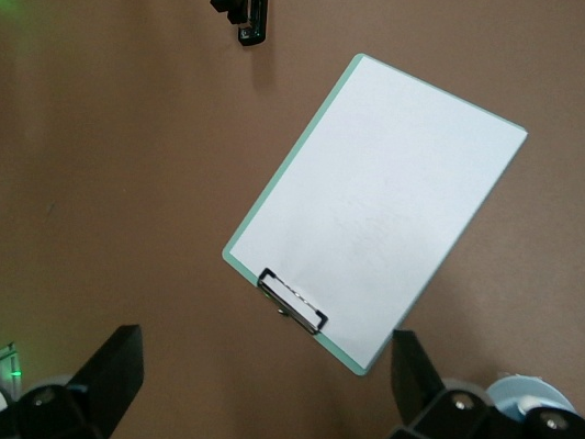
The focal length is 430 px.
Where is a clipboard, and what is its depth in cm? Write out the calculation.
Location: (397, 160)
Opposite edges: (292, 315), (444, 92)
Span in pixels = sqrt((444 - 292)^2 + (315 - 92)^2) = 270 px
True span: about 30.4 cm
Distance = focal length * true span / span in pixels = 430 * 30.4 / 270 = 48.4 cm
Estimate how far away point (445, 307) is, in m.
0.425
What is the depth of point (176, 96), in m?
0.632
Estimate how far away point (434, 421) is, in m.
0.097
